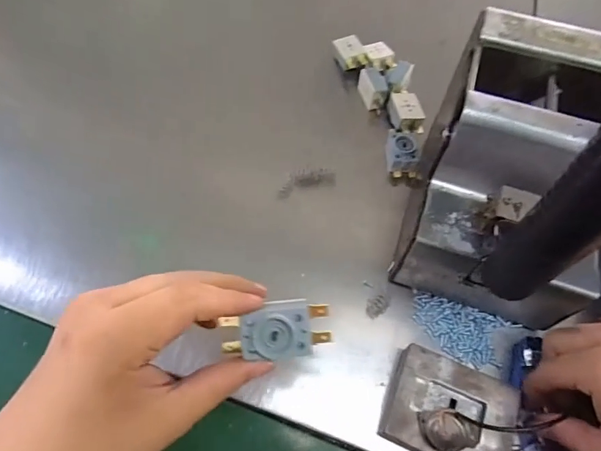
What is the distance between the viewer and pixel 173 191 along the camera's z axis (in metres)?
1.196

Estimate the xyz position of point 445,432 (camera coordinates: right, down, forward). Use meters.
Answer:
(0.089, 0.127, 0.265)

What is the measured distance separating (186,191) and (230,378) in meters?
1.026

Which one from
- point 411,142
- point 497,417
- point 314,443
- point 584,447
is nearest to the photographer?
point 584,447

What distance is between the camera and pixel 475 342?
0.336 meters

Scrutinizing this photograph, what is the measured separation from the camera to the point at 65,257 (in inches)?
44.32

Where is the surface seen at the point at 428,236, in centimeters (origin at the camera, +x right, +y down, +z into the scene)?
(8.8, 0.7, 29.2)

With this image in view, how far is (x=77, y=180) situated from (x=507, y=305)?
3.468 feet

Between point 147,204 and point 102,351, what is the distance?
107.6 centimetres

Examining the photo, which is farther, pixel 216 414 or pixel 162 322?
pixel 216 414

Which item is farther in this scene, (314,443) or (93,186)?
(93,186)

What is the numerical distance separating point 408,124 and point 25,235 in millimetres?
1008

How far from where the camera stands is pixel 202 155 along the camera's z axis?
3.720 ft

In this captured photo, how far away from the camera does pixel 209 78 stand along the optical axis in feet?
3.326

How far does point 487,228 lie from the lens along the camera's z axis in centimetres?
29.1

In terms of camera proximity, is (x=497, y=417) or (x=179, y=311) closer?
(x=179, y=311)

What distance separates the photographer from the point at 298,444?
12.51 inches

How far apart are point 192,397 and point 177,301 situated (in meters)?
0.054

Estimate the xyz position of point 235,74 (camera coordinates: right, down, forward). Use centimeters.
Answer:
(-15.5, -36.0, 101.1)

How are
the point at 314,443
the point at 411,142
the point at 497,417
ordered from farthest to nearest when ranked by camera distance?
the point at 411,142 → the point at 314,443 → the point at 497,417

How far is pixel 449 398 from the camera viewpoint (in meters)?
0.301

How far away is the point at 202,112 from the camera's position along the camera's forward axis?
111.0 cm

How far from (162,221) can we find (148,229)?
0.151 ft
